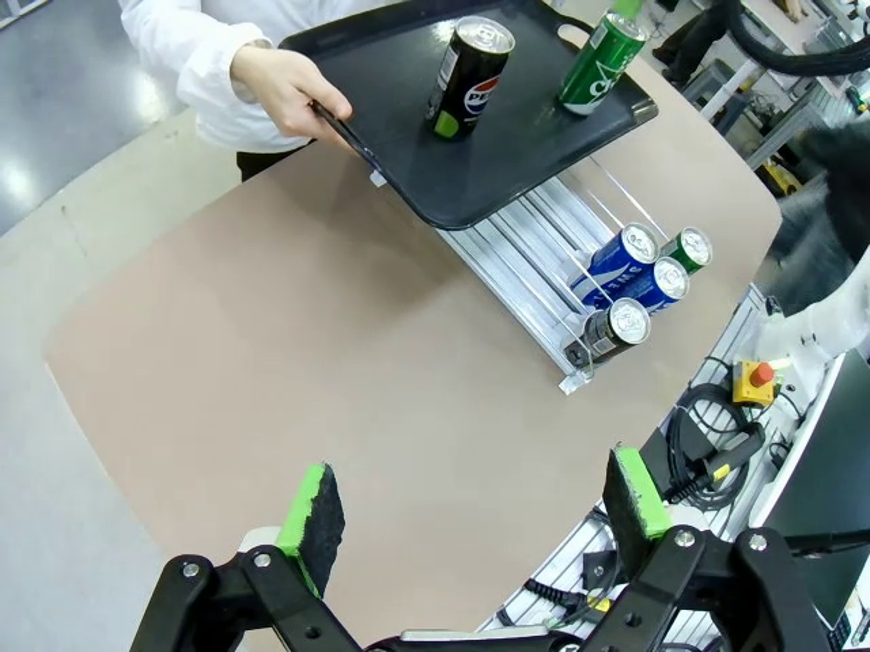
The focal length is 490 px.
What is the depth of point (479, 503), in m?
0.53
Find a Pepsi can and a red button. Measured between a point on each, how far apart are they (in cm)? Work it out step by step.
Pepsi can: pixel (630, 254), depth ≈ 51.0 cm
Red button: pixel (763, 374), depth ≈ 74.3 cm
Difference across the image ≈ 40.6 cm
Depth difference = 74.3 − 51.0 = 23.3 cm
Distance = √(difference across the image² + depth difference²) = √(40.6² + 23.3²) = 46.8 cm
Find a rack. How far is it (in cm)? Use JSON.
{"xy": [538, 243], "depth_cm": 64.9}
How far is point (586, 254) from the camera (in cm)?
66.0
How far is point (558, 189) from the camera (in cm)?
69.1
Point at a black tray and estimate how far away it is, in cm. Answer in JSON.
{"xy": [382, 55], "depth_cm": 50.8}
